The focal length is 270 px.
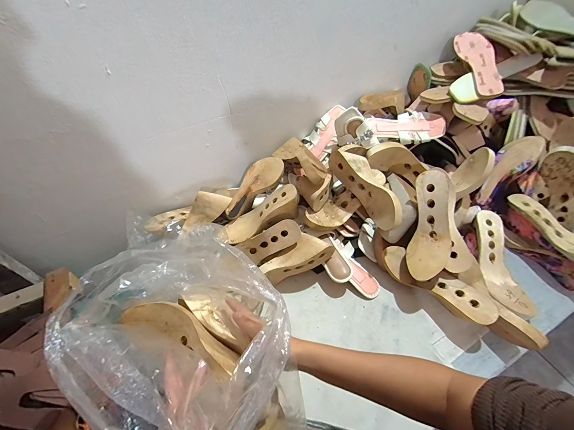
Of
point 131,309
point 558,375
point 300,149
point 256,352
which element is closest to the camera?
point 256,352

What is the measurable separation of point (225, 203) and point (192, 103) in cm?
24.2

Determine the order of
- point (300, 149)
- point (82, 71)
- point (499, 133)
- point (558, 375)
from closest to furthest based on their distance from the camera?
point (82, 71) → point (300, 149) → point (499, 133) → point (558, 375)

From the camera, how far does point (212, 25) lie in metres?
0.508

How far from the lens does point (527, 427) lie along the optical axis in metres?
0.227

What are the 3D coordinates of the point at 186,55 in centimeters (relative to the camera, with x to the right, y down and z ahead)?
(-19.4, -30.9, 51.6)

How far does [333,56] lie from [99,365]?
75.2 cm

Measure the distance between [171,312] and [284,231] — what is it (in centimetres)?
27.8

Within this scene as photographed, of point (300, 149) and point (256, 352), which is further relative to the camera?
point (300, 149)

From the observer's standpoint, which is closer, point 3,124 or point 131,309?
point 131,309

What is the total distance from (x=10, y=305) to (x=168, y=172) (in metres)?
0.437

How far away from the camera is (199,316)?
17.24 inches

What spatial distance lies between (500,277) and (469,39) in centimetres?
65.0

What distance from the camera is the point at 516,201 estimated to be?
2.187ft

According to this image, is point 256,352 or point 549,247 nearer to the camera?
point 256,352

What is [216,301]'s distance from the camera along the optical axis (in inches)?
18.23

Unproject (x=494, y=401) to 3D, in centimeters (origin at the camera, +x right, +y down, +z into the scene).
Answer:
(20.3, 18.3, 26.2)

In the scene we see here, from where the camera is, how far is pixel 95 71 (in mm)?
470

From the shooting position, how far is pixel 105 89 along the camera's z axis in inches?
19.44

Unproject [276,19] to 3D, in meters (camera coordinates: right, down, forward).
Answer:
(-0.021, -0.403, 0.549)

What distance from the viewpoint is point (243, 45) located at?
0.558m

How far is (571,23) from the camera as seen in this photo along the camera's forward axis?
76.0 centimetres

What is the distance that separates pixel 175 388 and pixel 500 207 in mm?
808
